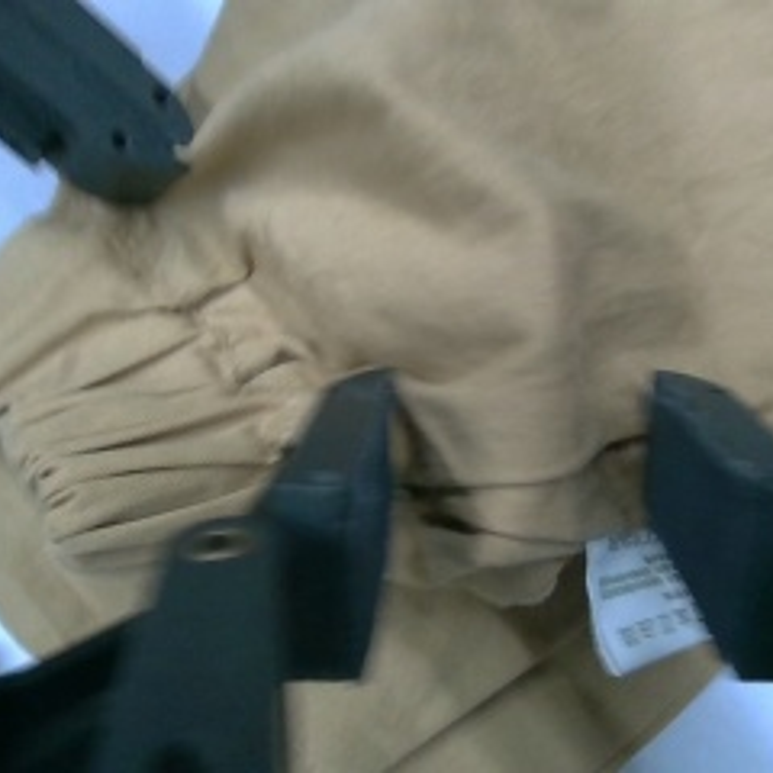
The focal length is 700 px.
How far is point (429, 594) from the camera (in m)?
0.126
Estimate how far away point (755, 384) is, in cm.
12.6
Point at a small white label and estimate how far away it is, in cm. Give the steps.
Location: (642, 603)
Endpoints: (609, 538), (659, 657)
Span in pixels = sqrt((659 - 609)^2 + (657 - 538)^2) = 129 px
Real span ≈ 2.0 cm
Distance from the camera = focal length * real span / span in pixels = 700 * 2.0 / 129 = 10.9 cm
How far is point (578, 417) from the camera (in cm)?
11.0
